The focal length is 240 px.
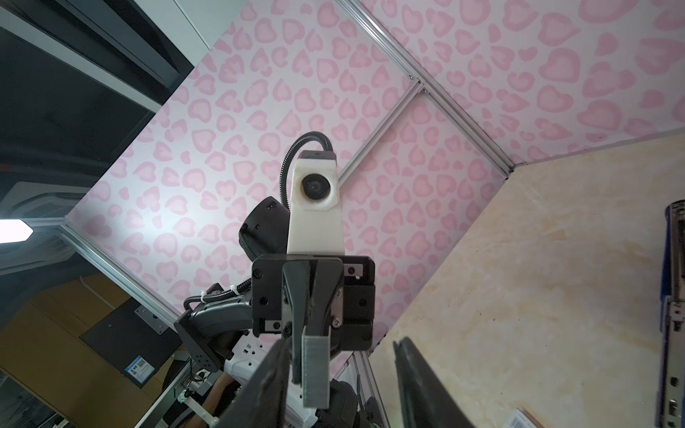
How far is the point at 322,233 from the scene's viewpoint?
191mm

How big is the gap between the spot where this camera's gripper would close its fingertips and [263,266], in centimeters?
10.9

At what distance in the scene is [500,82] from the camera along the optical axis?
607 mm

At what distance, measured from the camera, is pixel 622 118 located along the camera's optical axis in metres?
0.475

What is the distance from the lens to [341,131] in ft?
2.541

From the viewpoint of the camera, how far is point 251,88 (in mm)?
749

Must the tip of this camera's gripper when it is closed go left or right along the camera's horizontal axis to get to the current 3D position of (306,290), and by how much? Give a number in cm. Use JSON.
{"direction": "left", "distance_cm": 2.1}

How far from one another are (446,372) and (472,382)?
59 millimetres

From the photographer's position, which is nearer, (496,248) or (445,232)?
(496,248)

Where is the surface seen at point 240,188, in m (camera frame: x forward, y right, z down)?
(0.758, -0.314, -0.076)

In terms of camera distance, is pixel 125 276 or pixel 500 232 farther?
pixel 125 276

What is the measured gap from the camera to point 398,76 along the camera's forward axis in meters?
0.778

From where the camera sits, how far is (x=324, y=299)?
148mm

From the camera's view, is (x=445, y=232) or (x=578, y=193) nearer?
(x=578, y=193)

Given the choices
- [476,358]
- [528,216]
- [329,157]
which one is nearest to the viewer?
[329,157]

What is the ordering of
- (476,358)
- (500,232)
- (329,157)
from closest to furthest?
(329,157), (476,358), (500,232)

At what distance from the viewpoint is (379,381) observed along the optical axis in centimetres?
59.8

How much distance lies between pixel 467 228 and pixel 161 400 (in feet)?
3.830

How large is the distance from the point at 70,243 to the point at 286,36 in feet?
2.819

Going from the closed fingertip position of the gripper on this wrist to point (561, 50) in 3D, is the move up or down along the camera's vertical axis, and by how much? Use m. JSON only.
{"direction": "up", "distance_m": 0.351}

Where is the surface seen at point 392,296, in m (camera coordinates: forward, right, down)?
(0.805, 0.176, 0.257)

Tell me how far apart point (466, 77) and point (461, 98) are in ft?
0.252

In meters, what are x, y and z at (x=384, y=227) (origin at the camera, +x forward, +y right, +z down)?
(0.797, 0.145, 0.040)

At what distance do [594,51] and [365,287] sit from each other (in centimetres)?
59.7

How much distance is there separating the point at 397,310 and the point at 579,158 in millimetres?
611

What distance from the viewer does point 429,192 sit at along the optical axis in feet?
2.635

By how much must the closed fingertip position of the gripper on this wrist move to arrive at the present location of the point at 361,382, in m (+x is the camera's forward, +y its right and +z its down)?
(0.560, 0.059, 0.380)
